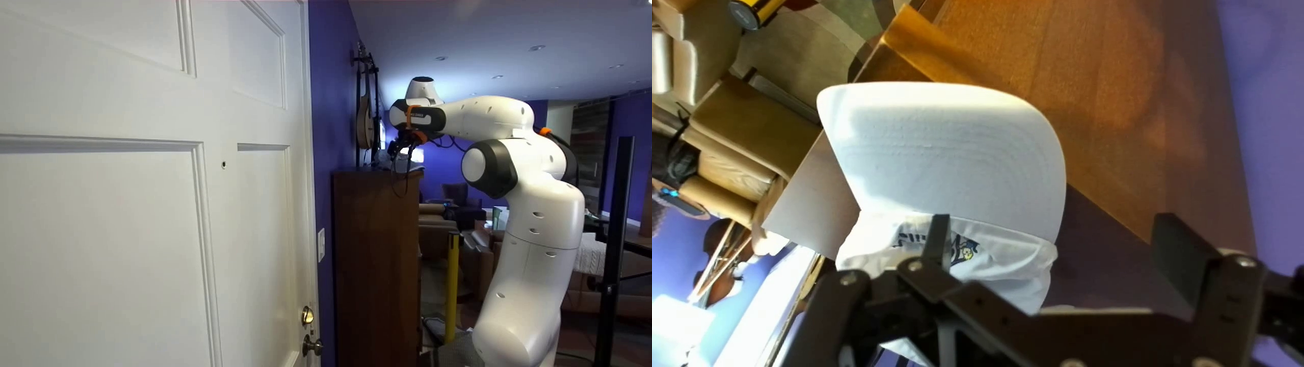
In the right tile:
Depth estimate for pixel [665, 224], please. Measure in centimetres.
Around 349 centimetres.
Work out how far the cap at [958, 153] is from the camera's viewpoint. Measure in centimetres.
I'd estimate 19 centimetres.
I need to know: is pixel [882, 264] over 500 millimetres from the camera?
no
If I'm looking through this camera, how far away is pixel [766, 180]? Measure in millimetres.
Estimated at 2455 millimetres.
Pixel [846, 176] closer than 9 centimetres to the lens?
no
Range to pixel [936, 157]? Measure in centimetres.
I'd estimate 19 centimetres.
